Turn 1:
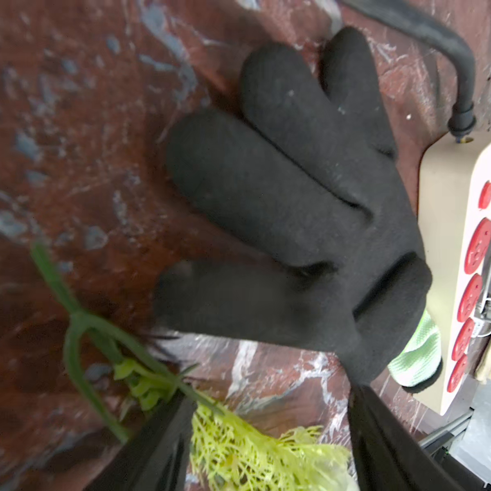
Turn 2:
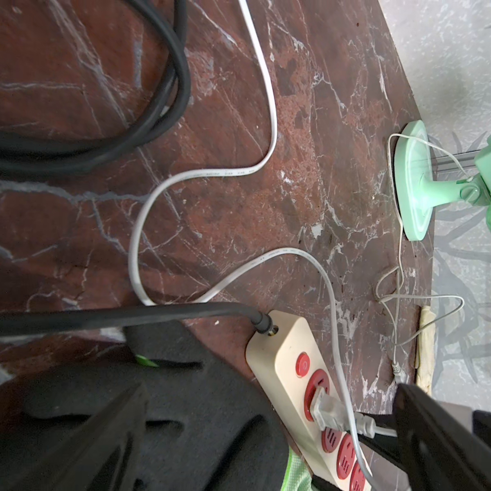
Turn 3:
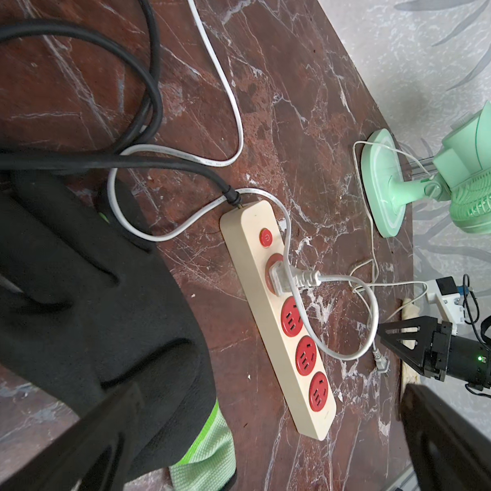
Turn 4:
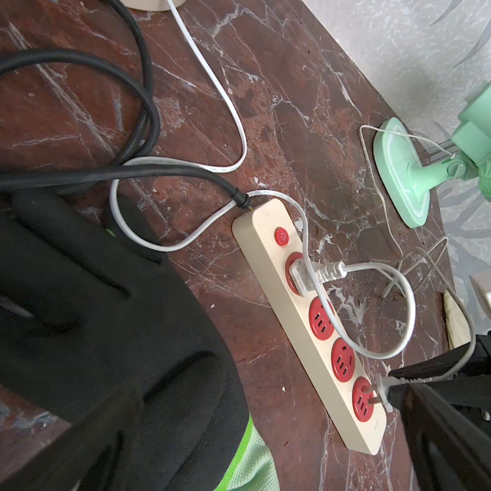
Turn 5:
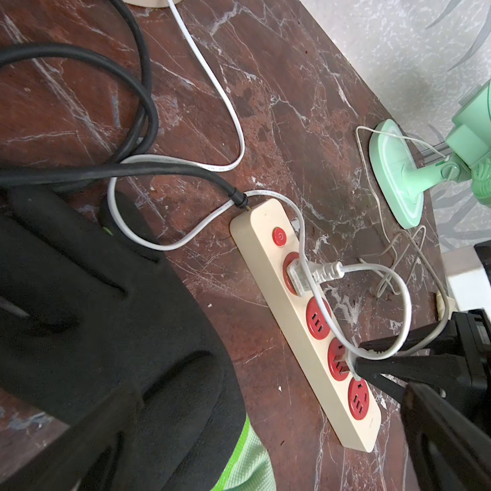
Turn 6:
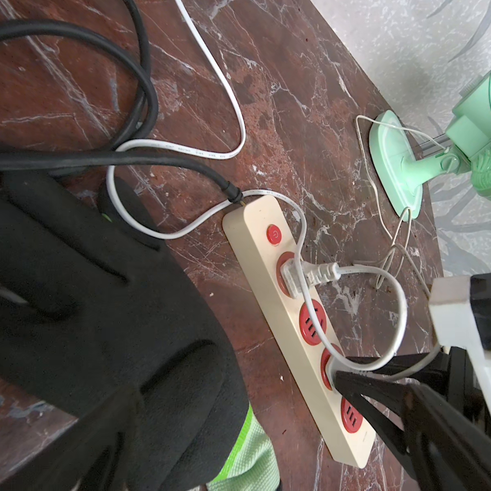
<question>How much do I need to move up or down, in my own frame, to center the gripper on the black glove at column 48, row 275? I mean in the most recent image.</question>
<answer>Aligning the fingers with the black glove at column 48, row 275, as seen in the wrist camera, takes a vertical move of 0.017 m up.</answer>
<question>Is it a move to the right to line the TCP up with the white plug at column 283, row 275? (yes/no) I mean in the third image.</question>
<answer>Yes.</answer>
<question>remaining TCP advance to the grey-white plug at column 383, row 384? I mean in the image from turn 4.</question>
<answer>Along where the gripper points, the separation between its tips and the grey-white plug at column 383, row 384 is 0.098 m.</answer>
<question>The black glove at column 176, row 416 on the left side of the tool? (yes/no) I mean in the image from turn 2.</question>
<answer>Yes.</answer>
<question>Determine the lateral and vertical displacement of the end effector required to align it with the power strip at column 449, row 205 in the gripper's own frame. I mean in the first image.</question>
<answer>To center the power strip at column 449, row 205 on the tool axis, the gripper moves 0.105 m right and 0.034 m up.</answer>
